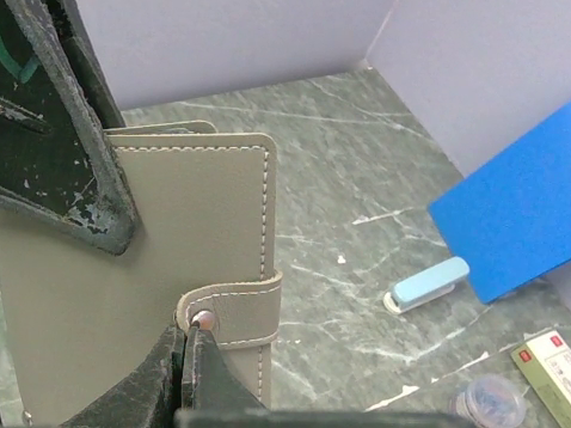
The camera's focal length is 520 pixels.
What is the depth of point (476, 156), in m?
0.759
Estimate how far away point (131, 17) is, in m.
0.641
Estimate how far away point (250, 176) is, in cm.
13.9
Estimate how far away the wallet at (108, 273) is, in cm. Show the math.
True size ≈ 8.0 cm
Edge pixels: (0, 285), (274, 257)
Size in pixels = √((274 - 0)² + (285 - 257)²) = 275 px
Distance from the camera = focal length · true size / size in pixels = 520 · 8.0 / 275 = 15.1 cm
